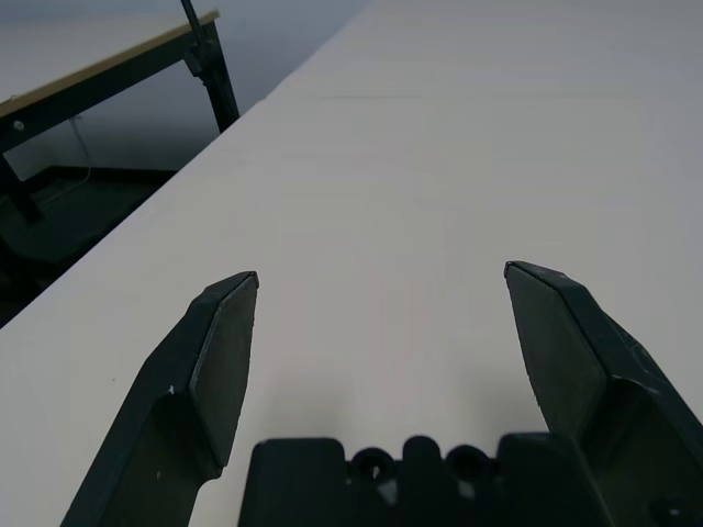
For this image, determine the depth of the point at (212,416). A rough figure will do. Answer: 0.09 meters
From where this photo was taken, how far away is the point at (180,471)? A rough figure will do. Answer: 0.08 meters
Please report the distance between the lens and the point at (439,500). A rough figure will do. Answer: 0.06 meters
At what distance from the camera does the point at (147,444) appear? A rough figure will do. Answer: 0.07 meters
